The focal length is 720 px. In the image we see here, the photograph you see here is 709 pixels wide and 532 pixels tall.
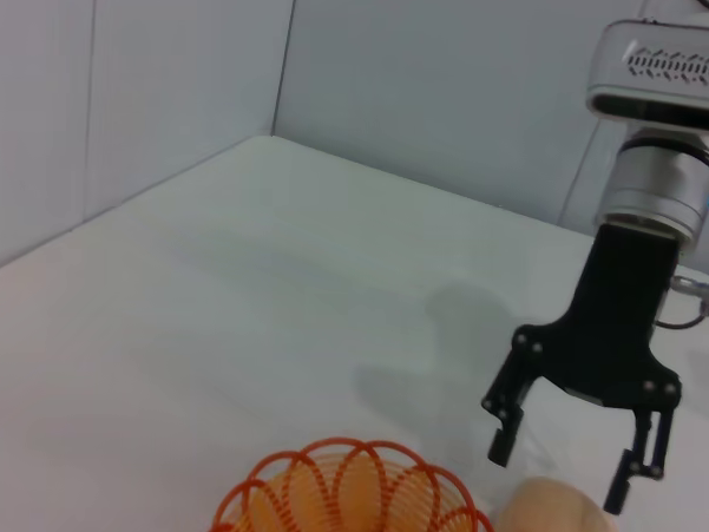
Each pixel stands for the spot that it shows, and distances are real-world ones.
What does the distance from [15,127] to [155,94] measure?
0.570ft

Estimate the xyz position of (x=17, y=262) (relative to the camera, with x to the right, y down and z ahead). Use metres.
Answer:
(-0.255, -0.003, 0.542)

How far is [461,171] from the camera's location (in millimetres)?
912

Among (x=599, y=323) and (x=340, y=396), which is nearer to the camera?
(x=599, y=323)

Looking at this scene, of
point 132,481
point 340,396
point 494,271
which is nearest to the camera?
point 132,481

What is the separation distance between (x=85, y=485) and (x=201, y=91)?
45.6cm

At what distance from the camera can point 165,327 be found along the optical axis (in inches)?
20.42

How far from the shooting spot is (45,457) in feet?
1.28

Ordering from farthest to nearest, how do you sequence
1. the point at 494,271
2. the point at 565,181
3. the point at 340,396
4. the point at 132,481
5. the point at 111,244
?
the point at 565,181 > the point at 494,271 > the point at 111,244 > the point at 340,396 > the point at 132,481

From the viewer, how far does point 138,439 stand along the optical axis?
1.374 ft

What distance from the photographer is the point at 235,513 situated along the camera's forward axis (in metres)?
0.37

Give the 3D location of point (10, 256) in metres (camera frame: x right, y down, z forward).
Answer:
(-0.258, -0.007, 0.539)

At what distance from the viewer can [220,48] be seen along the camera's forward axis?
73.4 centimetres

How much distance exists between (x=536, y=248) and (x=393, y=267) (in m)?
0.21

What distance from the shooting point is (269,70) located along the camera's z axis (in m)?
0.88

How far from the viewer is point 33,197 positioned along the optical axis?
53.7 cm

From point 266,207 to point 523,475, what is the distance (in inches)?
15.38

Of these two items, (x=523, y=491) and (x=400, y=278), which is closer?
(x=523, y=491)

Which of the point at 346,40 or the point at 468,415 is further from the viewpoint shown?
the point at 346,40

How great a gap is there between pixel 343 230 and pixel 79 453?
1.297ft

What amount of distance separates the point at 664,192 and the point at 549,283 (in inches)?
13.75

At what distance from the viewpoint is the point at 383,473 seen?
39.3 centimetres

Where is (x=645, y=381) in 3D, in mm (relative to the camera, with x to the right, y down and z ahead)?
(150, 60, 376)
